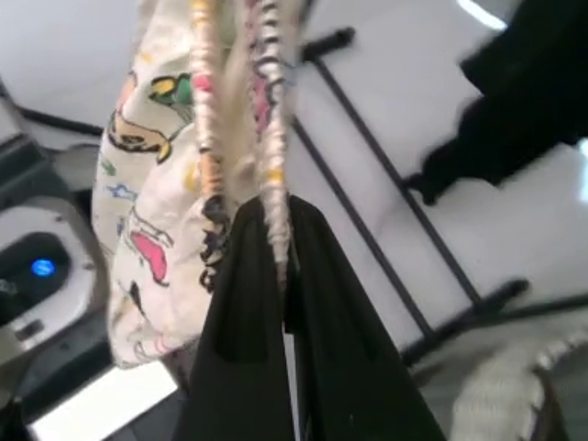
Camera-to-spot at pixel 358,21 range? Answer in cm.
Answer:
Depth: 126.0 centimetres.
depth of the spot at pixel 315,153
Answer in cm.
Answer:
112.2 centimetres from the camera.
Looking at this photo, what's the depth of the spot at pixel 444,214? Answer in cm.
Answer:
116.3 centimetres, roughly.
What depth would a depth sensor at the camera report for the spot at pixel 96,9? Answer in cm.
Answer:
Close to 107.2 centimetres.
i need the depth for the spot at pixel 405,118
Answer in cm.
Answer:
121.0 centimetres, roughly.
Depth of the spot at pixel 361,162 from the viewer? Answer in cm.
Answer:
I'd estimate 114.5 centimetres.
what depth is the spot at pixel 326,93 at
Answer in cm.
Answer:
About 117.8 centimetres.
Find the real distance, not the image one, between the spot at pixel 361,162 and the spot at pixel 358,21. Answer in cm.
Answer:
It comes to 38.7 centimetres.
